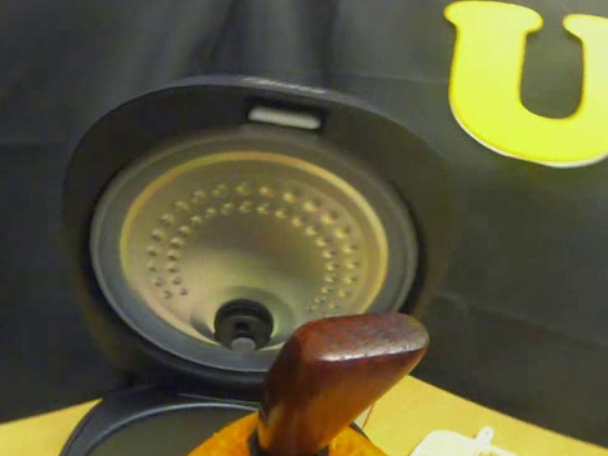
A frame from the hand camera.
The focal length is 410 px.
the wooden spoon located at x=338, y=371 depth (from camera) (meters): 0.074
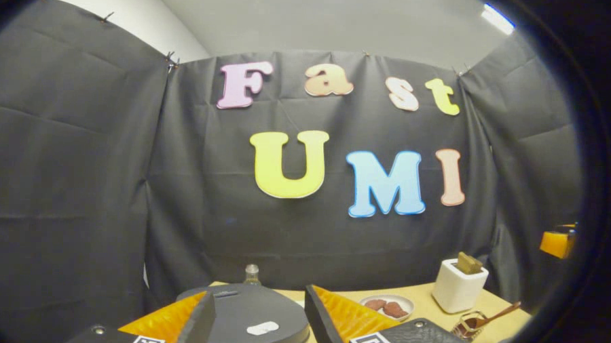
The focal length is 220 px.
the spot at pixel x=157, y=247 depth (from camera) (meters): 0.815
